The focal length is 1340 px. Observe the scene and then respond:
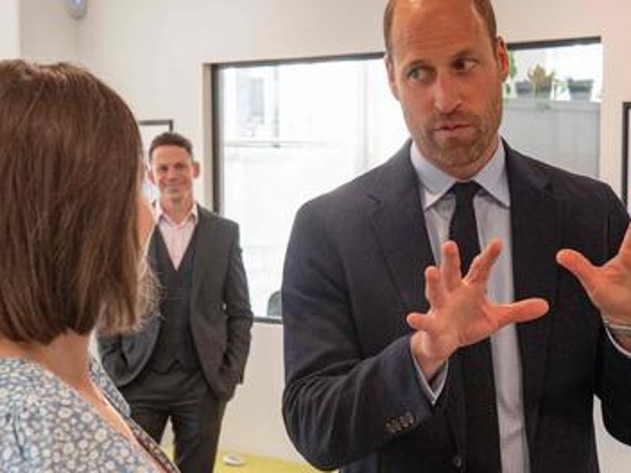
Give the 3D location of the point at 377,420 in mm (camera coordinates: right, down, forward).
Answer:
(84, 250, 1818)

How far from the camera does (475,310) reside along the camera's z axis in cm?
175

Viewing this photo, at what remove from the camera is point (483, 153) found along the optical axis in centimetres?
207

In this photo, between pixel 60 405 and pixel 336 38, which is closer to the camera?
pixel 60 405

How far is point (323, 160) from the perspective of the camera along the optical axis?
6.69 m

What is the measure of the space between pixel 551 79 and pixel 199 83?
2.20 meters

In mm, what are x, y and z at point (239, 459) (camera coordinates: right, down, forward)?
(-370, 1085, 6513)

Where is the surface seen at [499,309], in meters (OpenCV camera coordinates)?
(0.24, 0.10, 1.77)

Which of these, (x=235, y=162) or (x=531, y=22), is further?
(x=235, y=162)

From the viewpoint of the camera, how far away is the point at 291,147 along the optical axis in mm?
6871

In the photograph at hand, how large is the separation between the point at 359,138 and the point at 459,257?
15.1 feet

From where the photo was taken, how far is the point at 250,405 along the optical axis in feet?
22.6

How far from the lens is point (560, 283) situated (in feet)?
6.61

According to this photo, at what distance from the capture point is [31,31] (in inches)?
303

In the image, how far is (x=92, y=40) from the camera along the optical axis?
308 inches

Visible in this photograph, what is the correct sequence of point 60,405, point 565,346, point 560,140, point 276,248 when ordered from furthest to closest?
point 276,248, point 560,140, point 565,346, point 60,405

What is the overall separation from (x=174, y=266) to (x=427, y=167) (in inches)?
139

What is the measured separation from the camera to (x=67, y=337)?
4.45 ft

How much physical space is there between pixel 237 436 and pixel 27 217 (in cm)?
575

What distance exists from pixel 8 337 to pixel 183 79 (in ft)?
19.7

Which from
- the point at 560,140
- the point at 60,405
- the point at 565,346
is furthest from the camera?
the point at 560,140

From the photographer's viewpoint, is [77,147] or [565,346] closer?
[77,147]

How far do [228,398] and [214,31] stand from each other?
90.2 inches
